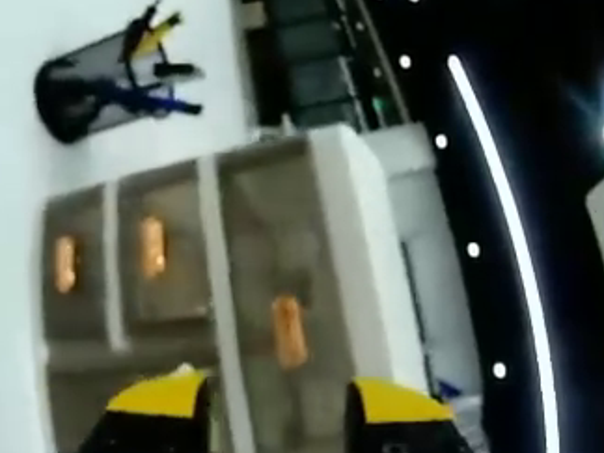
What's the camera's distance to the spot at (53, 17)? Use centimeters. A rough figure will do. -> 27 cm
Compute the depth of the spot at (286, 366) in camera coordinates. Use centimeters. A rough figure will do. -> 19 cm
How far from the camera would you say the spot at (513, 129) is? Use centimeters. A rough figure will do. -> 317 cm
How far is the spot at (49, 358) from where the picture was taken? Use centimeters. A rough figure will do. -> 21 cm
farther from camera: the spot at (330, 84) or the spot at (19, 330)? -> the spot at (330, 84)
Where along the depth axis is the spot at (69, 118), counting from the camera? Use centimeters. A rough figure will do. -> 27 cm
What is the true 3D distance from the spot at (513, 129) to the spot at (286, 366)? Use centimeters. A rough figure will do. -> 367 cm
